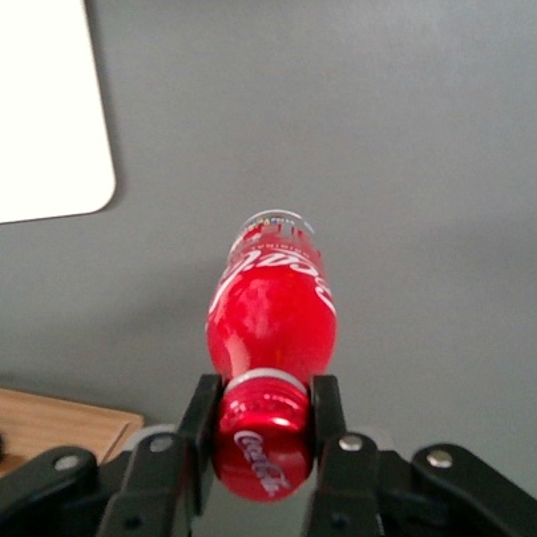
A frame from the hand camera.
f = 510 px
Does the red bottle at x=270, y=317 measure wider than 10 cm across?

Nope

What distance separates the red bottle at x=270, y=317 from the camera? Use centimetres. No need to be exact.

17 cm

